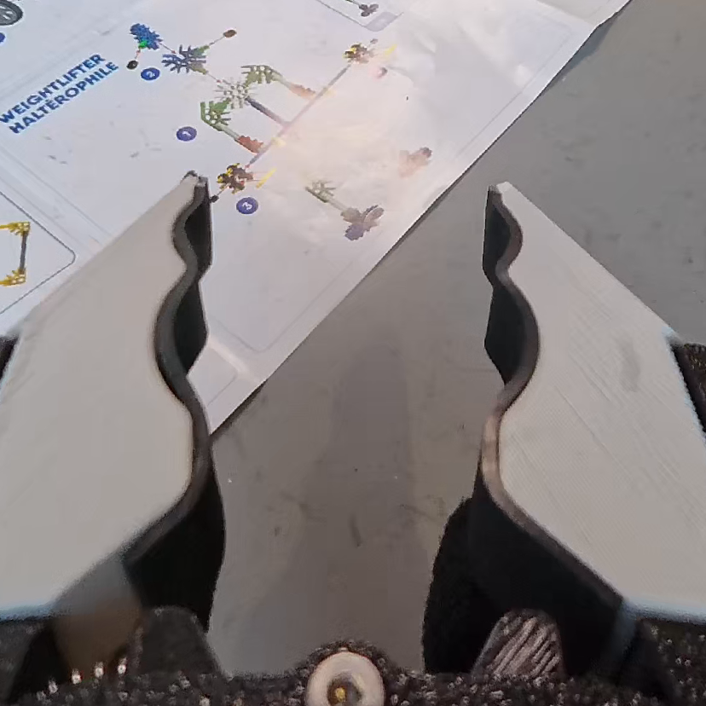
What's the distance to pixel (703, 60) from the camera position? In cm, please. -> 25.2 centimeters.
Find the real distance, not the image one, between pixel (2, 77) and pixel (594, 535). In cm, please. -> 25.0 centimeters.
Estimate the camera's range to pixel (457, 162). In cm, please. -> 22.6 centimeters.
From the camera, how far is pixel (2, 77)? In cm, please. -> 23.4 centimeters.
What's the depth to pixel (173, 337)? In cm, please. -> 9.5 centimeters.
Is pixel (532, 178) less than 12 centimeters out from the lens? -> Nope.
